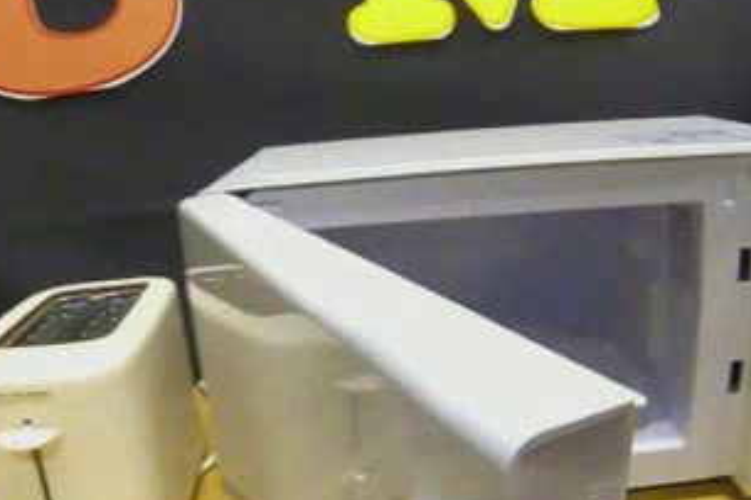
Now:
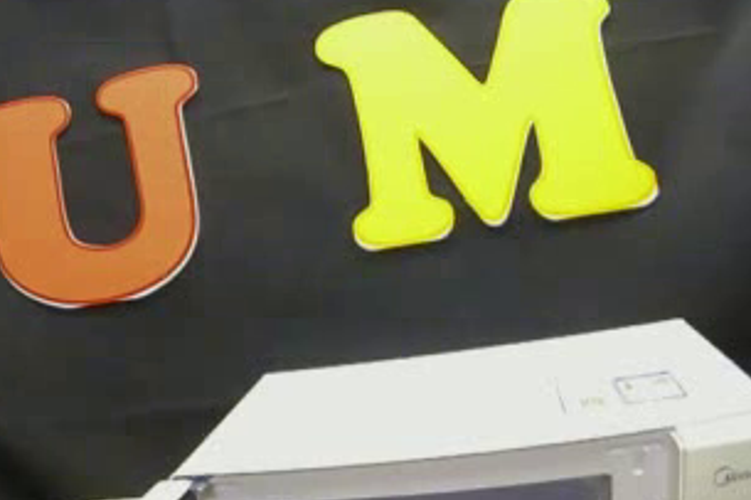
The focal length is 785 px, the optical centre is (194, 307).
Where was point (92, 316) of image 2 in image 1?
[53, 108]
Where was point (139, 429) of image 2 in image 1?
[90, 234]
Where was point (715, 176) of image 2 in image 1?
[713, 9]
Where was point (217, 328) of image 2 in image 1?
[191, 120]
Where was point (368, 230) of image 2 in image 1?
[363, 24]
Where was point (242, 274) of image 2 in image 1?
[224, 65]
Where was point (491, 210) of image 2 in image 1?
[492, 15]
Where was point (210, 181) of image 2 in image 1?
out of view
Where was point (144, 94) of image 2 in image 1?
out of view
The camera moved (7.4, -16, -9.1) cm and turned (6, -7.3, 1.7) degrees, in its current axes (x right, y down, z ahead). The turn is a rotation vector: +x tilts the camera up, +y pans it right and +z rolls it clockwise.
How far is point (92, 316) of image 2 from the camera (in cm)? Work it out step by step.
Same point in image 1: (53, 108)
Lens distortion: too large to triangulate
Estimated depth ≈ 96.7 cm
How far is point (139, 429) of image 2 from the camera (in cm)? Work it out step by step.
Same point in image 1: (90, 234)
Lens distortion: too large to triangulate
Estimated depth ≈ 96.3 cm
